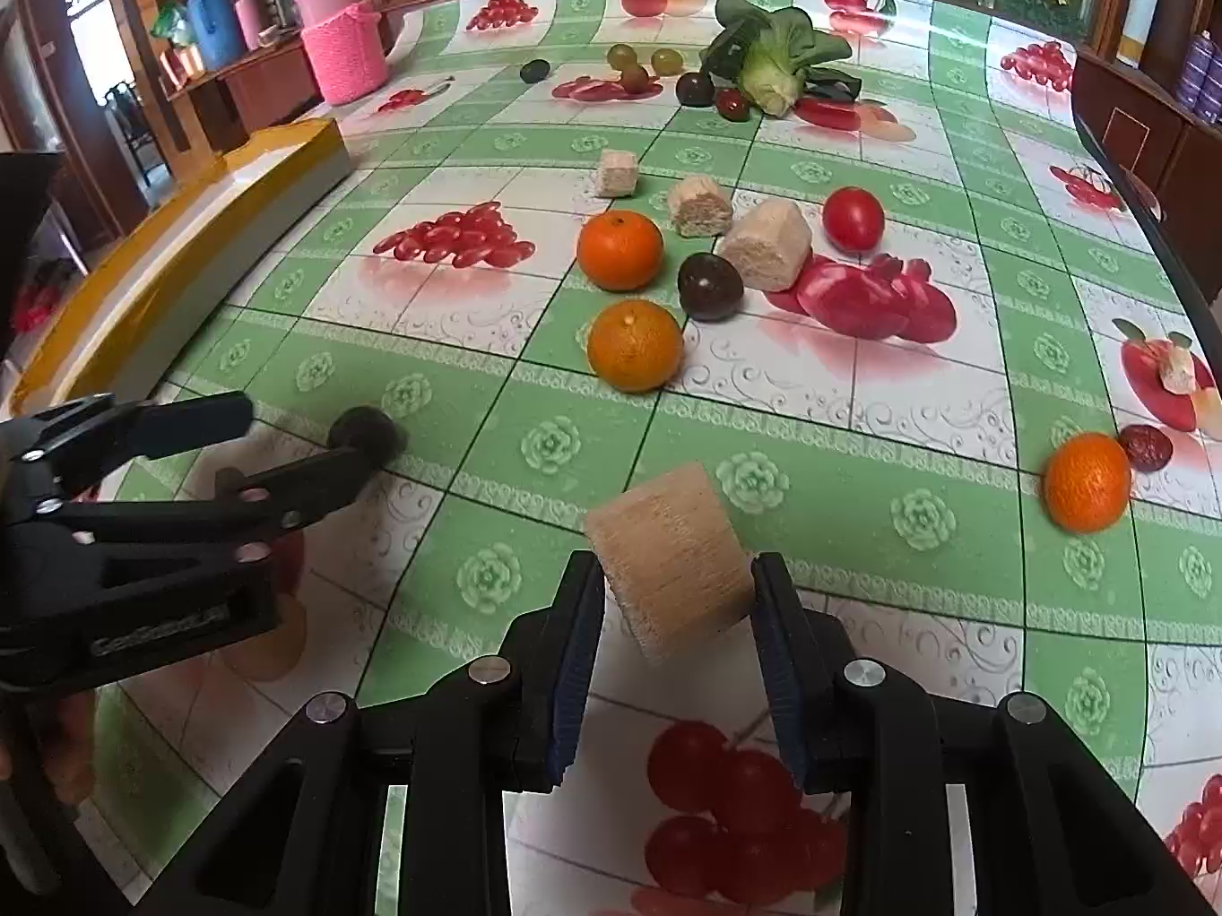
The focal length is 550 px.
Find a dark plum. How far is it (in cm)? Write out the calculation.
Location: (711, 289)
Endpoints: (710, 253), (710, 323)
Apparent size = 323 − 253 = 70 px
Physical size ≈ 2.7 cm
Depth = focal length × physical size / apparent size = 550 × 2.7 / 70 = 21.2 cm
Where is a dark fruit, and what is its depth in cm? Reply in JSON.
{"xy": [370, 432], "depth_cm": 16.7}
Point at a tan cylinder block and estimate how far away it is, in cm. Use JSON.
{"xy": [671, 562], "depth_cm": 9.9}
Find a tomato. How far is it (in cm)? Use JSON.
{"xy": [854, 219], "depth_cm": 22.0}
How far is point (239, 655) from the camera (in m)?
0.134
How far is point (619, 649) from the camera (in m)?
0.142
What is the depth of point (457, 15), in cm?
48.2
